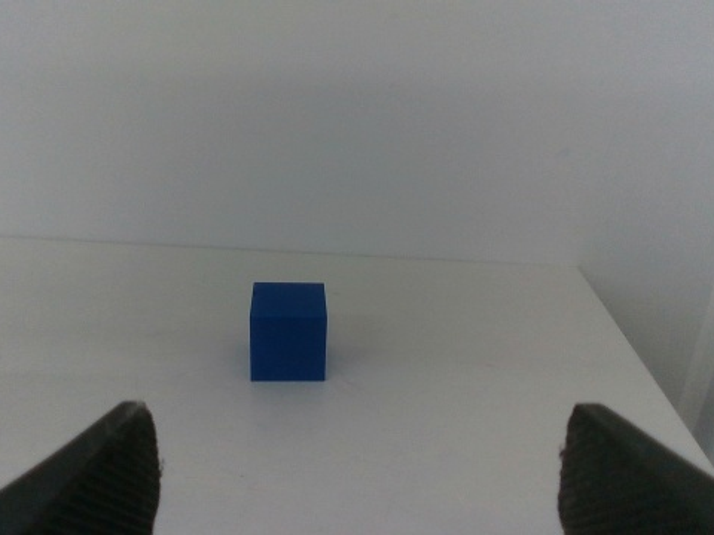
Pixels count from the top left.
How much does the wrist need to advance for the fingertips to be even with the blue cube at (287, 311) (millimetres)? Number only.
299

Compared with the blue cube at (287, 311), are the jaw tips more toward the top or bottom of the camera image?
bottom

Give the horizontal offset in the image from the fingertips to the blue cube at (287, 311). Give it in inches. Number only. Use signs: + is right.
-1.3

